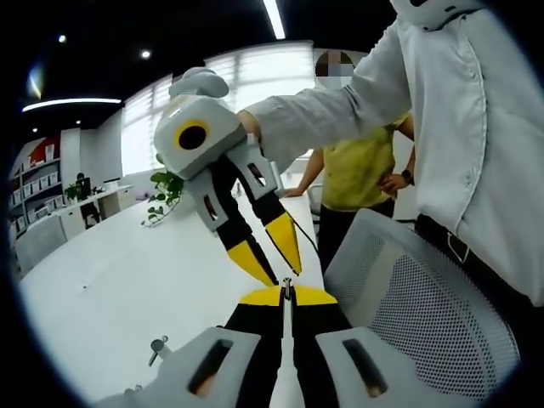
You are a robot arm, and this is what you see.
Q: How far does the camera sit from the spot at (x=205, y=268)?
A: Around 36.9 cm.
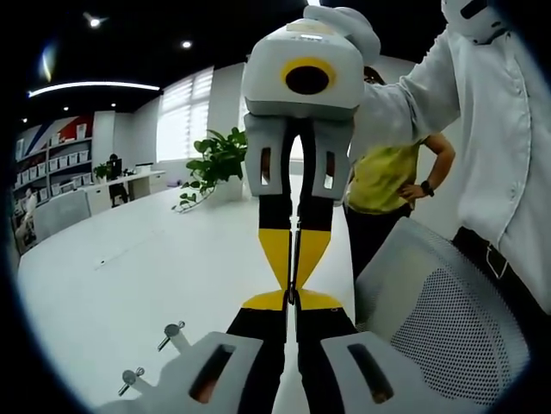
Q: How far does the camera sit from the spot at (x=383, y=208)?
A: Around 71.7 cm.
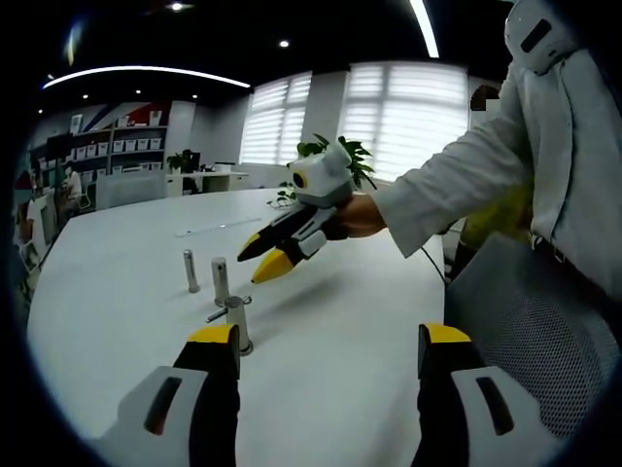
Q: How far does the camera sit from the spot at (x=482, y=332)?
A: Around 20.8 cm.
